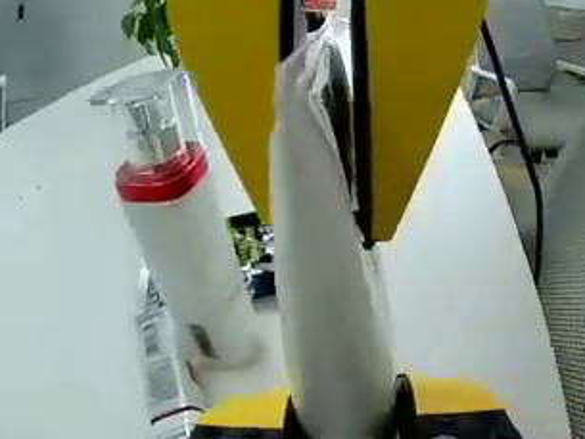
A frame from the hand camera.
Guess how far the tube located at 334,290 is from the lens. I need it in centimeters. approx. 6.6 cm
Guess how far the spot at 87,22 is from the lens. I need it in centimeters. approx. 239.1 cm
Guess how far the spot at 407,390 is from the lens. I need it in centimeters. approx. 9.4 cm
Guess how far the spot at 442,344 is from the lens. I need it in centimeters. approx. 21.8 cm
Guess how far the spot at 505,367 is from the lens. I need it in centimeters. approx. 19.3 cm
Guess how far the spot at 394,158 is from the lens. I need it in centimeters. approx. 6.4 cm
